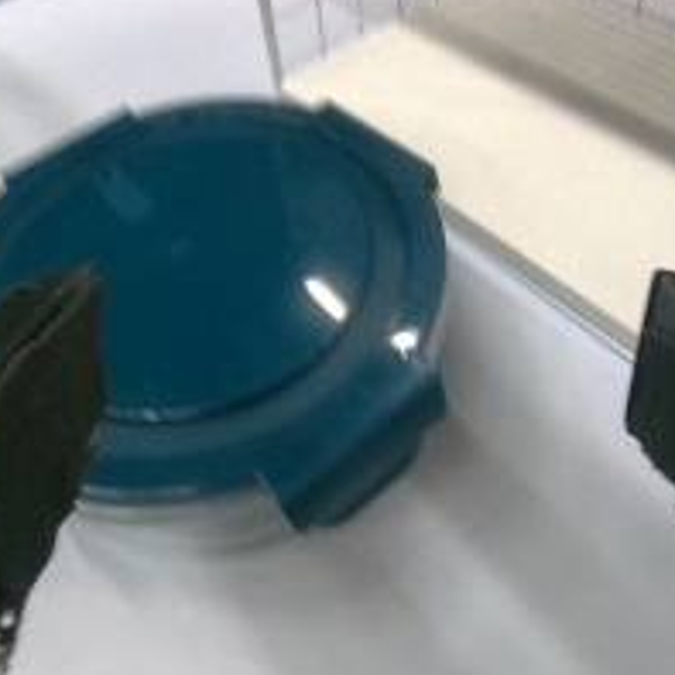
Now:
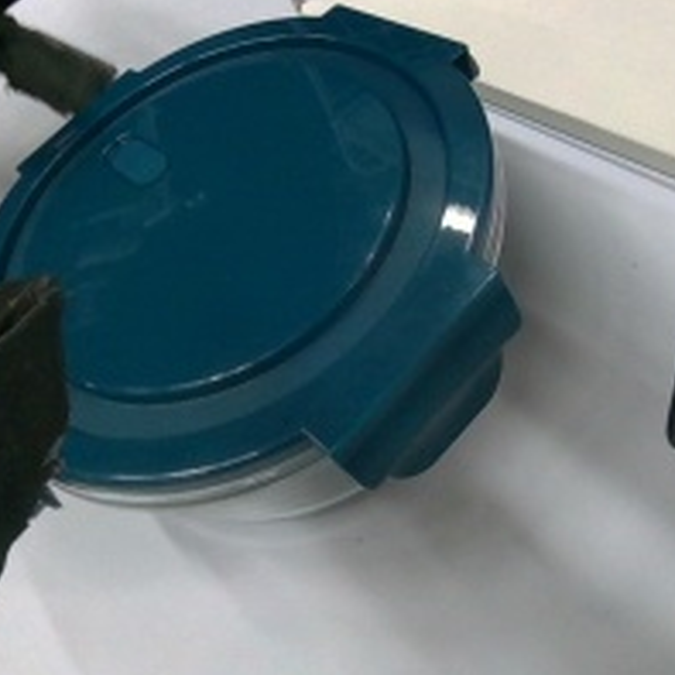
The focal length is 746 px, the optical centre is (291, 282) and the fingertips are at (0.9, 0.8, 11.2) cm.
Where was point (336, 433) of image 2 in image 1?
[280, 480]
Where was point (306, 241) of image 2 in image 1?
[281, 308]
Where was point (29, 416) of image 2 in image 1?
[73, 402]
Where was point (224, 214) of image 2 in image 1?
[209, 267]
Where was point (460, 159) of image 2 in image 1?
[418, 266]
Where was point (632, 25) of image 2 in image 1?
[560, 173]
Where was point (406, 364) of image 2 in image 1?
[354, 432]
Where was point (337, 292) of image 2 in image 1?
[295, 360]
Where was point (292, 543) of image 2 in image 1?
[197, 572]
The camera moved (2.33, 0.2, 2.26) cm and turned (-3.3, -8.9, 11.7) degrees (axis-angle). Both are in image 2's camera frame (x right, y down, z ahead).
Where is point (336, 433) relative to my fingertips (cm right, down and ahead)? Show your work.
Match in image 1: (280, 480)
Lens distortion: small
With the camera's turn undone = (280, 480) rotated by (3.3, 8.9, -11.7) degrees = (431, 424)
Disparity in x = 431 - 336 = 95 px
Pixels from centre = 431 - 291 = 140 px
Depth = (focal length · move right - pixels from centre · move ahead) / disparity = (746 · 2.33 - 140 · 2.26) / 95 = (1738.18 - 316.4) / 95 = 1421.78 / 95 = 15.0 cm
Right of the camera = (x - centre x) · depth / focal length = (336 - 291) · 15.0 / 746 = 0.9 cm
Down from the camera = (y - centre y) · depth / focal length = (433 - 282) · 15.0 / 746 = 3.0 cm
From the fingertips = (right, down, depth) - fingertips = (0.9, 3.0, 15.0) - (0.9, 0.8, 11.2) = (0.0, 2.2, 3.8) cm
Between the fingers? no
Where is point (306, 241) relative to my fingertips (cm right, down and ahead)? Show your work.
Match in image 1: (281, 308)
Lens distortion: small
With the camera's turn undone = (281, 308) rotated by (3.3, 8.9, -11.7) degrees = (398, 255)
Disparity in x = 398 - 306 = 92 px
Pixels from centre = 398 - 291 = 107 px
Depth = (focal length · move right - pixels from centre · move ahead) / disparity = (746 · 2.33 - 107 · 2.26) / 92 = (1738.18 - 241.82) / 92 = 1496.36 / 92 = 16.3 cm
Right of the camera = (x - centre x) · depth / focal length = (306 - 291) · 16.3 / 746 = 0.3 cm
Down from the camera = (y - centre y) · depth / focal length = (241 - 282) · 16.3 / 746 = -0.9 cm
From the fingertips = (right, down, depth) - fingertips = (0.3, -0.9, 16.3) - (0.9, 0.8, 11.2) = (-0.6, -1.7, 5.1) cm
Between the fingers? no
